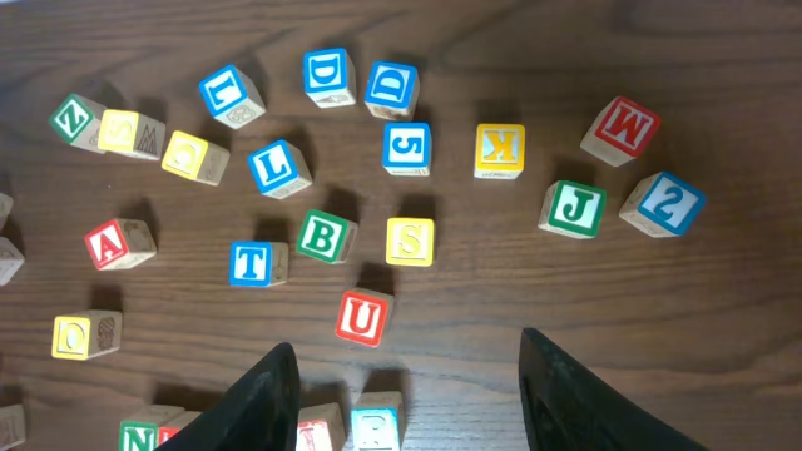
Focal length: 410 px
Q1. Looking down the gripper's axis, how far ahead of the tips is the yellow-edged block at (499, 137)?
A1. 0.188 m.

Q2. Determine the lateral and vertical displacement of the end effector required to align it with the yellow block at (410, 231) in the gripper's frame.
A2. 0.008 m to the right, 0.043 m down.

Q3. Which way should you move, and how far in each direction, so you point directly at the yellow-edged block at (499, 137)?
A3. 0.064 m to the right, 0.014 m up.

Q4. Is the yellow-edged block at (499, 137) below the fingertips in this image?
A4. No.

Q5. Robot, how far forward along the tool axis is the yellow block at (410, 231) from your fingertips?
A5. 0.167 m.

